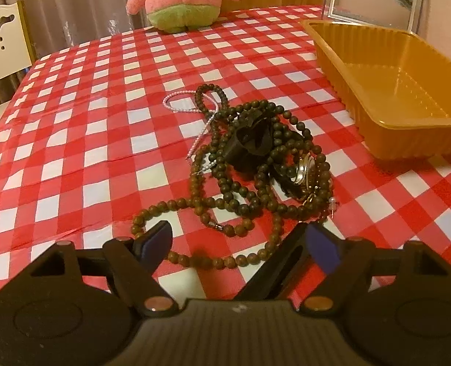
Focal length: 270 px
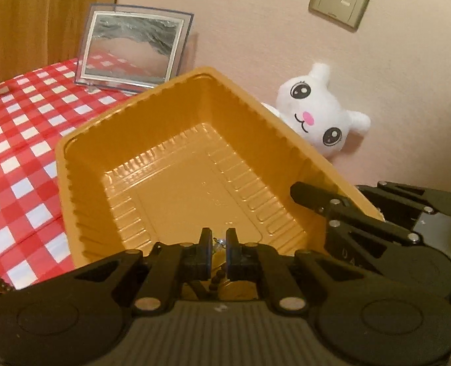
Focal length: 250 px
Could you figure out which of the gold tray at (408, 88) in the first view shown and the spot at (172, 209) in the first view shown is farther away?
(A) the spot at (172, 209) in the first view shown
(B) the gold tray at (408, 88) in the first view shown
B
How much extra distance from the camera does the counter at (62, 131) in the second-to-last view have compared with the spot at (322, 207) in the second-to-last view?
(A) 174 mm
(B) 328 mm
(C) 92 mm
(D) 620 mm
C
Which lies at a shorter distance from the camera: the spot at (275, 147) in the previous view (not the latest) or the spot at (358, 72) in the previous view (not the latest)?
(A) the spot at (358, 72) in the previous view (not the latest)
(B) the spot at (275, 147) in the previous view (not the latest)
B
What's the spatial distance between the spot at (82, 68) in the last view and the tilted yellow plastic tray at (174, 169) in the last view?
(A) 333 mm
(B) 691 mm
A
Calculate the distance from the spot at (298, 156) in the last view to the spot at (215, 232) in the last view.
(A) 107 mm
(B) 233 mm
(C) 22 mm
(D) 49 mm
A
